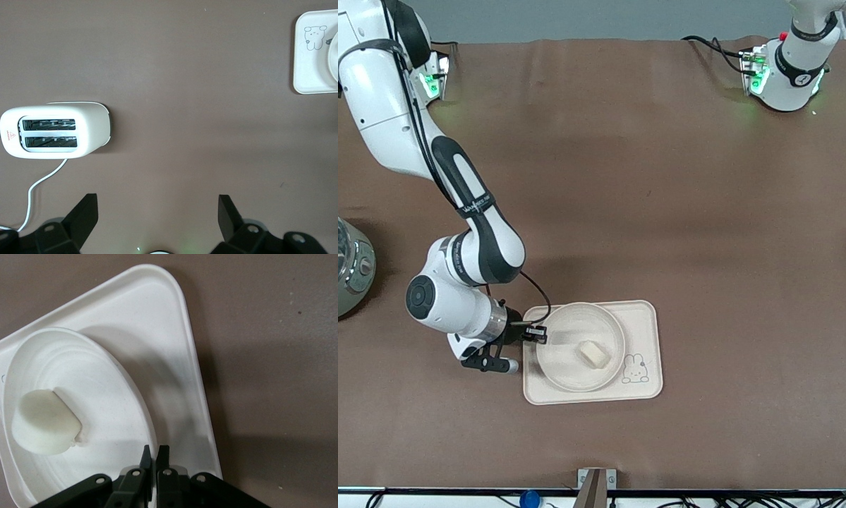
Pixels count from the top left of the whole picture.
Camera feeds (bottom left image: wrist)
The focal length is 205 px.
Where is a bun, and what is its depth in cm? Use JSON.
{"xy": [45, 422], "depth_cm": 17.7}
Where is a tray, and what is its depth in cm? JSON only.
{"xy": [159, 317], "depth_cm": 15.6}
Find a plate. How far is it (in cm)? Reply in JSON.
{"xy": [111, 408], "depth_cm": 17.7}
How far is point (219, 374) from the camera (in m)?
0.14
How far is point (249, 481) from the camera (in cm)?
14.5
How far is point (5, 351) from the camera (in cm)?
25.3
